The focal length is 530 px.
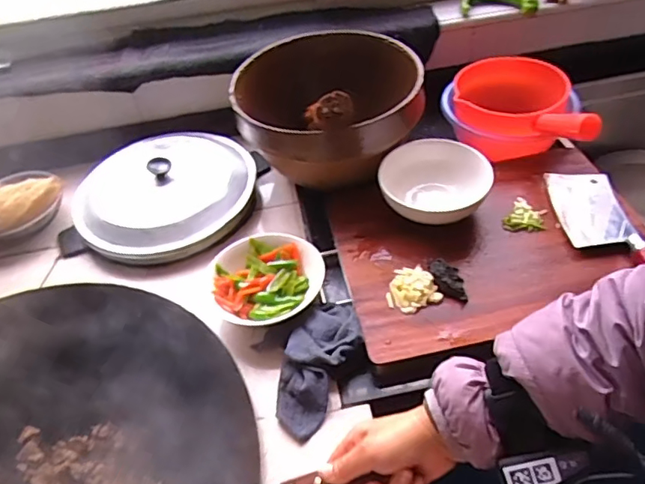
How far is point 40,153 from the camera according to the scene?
0.94 m

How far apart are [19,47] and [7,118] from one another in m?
0.13

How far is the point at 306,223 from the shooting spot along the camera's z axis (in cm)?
80.5

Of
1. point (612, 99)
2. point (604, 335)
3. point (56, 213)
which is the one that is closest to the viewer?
point (604, 335)

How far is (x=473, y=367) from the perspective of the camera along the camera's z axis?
1.402 ft

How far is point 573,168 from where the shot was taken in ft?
2.58

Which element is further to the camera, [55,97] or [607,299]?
[55,97]

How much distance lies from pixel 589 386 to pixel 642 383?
3.4 centimetres

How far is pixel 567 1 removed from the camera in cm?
93.7

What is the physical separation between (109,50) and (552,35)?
2.564 feet

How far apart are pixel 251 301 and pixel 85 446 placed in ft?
1.03

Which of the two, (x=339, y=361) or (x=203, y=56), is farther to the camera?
(x=203, y=56)

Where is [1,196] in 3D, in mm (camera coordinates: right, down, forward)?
(-473, -67, 786)

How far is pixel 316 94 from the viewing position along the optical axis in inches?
34.63

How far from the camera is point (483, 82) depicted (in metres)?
0.89

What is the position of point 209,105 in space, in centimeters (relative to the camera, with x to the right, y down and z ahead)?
(-19.7, -23.8, 93.0)

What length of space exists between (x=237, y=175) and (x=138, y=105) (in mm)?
231

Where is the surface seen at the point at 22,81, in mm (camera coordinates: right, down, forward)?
(-494, -264, 878)

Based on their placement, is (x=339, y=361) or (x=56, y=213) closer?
(x=339, y=361)

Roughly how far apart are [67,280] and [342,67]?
21.10 inches

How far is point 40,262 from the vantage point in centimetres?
79.0

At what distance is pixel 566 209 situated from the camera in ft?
2.37

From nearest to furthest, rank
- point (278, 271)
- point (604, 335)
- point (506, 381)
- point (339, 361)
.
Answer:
point (604, 335) → point (506, 381) → point (339, 361) → point (278, 271)
